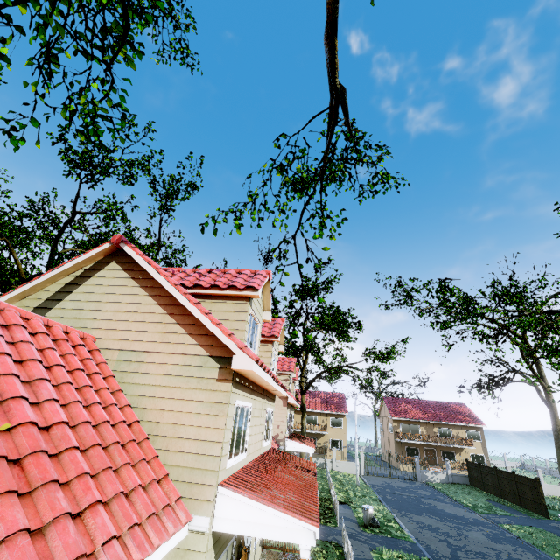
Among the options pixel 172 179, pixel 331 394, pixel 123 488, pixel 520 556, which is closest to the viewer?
pixel 123 488

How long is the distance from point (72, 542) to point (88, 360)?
378cm

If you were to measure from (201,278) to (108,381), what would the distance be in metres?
3.58

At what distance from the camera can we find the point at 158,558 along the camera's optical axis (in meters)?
4.28

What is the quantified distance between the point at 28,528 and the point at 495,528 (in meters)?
26.7

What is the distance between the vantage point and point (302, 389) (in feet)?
114

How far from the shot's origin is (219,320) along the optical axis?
7.08 metres

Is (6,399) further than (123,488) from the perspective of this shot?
No

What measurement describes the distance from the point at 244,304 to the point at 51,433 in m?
4.63

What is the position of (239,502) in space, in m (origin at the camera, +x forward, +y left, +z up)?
(5.44, 0.79, -4.33)

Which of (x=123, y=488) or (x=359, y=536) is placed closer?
(x=123, y=488)

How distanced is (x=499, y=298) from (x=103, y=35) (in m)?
47.3

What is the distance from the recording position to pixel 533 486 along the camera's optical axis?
22.6 meters

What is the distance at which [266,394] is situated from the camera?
1096cm

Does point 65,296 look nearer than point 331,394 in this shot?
Yes

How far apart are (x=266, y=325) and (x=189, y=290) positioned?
5.64 metres

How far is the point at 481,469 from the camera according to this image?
29.5 m

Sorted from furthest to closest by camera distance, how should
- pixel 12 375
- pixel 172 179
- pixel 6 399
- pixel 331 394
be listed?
pixel 331 394, pixel 172 179, pixel 12 375, pixel 6 399

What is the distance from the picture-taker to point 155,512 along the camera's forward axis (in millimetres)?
4555

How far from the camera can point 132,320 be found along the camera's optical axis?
7340 millimetres

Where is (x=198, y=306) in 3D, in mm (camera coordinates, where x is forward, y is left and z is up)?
(7117, 2080, -678)

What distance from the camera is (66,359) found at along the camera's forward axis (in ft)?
18.4

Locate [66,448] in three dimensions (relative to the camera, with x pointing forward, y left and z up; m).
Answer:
(3.95, 3.02, -2.38)
